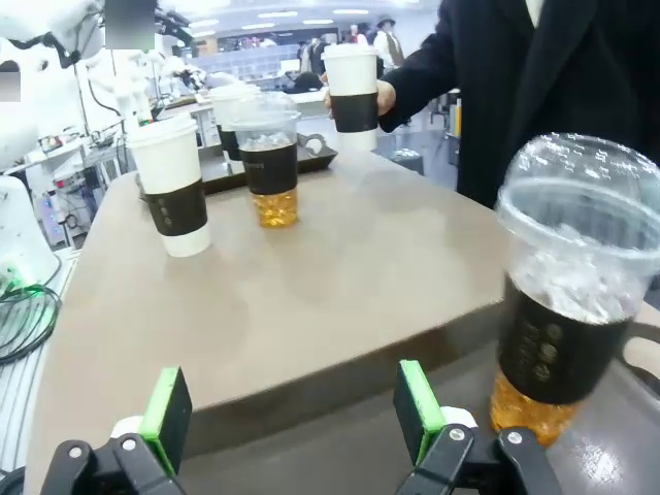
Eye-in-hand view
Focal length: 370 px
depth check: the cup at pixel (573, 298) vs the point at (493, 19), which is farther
point at (493, 19)
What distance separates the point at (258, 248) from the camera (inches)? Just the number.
18.0
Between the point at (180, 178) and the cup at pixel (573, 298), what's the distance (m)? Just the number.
0.399
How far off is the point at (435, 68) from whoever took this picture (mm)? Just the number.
613
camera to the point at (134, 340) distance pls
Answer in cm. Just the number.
31.8
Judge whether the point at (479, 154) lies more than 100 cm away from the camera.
no
